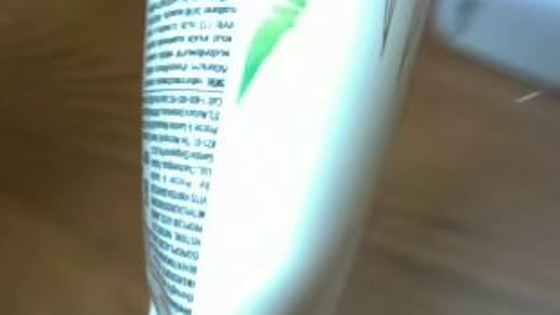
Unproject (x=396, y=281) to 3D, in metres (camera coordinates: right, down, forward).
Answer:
(0.060, 0.065, 0.310)

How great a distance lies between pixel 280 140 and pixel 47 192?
0.331m

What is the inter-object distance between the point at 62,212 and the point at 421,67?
0.245 metres

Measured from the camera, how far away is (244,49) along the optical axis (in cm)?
9.9

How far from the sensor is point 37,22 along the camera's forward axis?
0.458 metres

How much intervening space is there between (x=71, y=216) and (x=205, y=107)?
304 mm

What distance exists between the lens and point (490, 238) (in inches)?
12.19

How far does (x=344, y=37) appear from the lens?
0.097 meters

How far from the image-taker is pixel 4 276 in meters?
0.367

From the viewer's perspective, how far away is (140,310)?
13.21 inches

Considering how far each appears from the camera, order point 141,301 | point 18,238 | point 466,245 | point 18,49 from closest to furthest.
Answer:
point 466,245 → point 141,301 → point 18,238 → point 18,49

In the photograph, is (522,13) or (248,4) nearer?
(248,4)

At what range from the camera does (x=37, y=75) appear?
1.428 feet

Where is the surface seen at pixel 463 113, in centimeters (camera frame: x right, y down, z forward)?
(10.1, -2.4, 34.2)

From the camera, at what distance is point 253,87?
9.9cm

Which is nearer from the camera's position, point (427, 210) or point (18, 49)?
point (427, 210)

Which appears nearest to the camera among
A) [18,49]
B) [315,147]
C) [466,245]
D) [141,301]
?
[315,147]

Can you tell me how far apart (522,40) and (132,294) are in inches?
10.18

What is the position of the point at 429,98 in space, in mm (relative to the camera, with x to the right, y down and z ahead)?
(84, -33, 351)

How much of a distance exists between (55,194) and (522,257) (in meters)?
0.287

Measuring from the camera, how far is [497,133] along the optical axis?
33.3cm

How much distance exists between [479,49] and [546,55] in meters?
0.038

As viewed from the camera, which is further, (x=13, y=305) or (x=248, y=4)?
(x=13, y=305)
